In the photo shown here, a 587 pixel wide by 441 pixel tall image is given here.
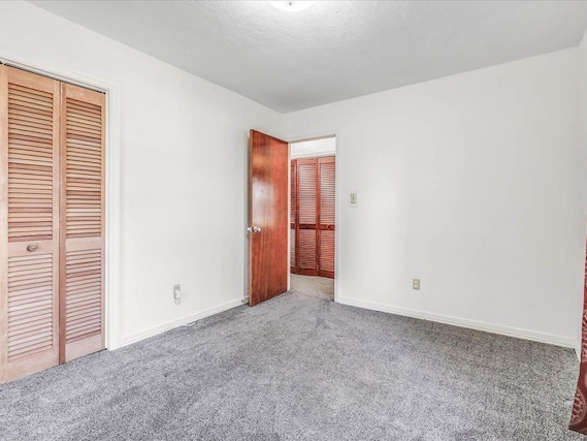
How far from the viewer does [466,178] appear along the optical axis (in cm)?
283

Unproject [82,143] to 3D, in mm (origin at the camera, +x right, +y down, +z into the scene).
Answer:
(-1560, -571, 2267)

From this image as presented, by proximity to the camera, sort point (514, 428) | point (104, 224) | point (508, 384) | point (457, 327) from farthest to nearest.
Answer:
point (457, 327) → point (104, 224) → point (508, 384) → point (514, 428)

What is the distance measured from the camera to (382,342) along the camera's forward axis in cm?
253

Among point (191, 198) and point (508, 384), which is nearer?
point (508, 384)

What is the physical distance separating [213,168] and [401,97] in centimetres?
213

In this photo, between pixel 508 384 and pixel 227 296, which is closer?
pixel 508 384

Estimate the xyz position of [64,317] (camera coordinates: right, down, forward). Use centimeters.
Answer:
(-163, 69, 219)

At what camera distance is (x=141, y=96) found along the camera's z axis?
2576 mm

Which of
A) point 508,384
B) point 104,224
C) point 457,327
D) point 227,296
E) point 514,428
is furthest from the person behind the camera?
point 227,296

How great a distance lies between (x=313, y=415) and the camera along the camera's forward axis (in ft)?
5.31

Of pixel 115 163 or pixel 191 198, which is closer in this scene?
pixel 115 163

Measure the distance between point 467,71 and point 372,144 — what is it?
1077 mm

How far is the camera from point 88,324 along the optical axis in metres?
2.31

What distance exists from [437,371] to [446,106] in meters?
2.36

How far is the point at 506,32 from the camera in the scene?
2.18 meters

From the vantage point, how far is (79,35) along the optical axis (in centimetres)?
220

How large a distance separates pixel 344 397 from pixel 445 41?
262 cm

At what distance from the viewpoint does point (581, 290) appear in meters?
2.17

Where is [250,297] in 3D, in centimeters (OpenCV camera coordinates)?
(-49, 88, 345)

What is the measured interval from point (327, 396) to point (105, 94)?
8.80ft

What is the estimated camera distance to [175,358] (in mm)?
2254

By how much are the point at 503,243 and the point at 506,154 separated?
0.79 metres
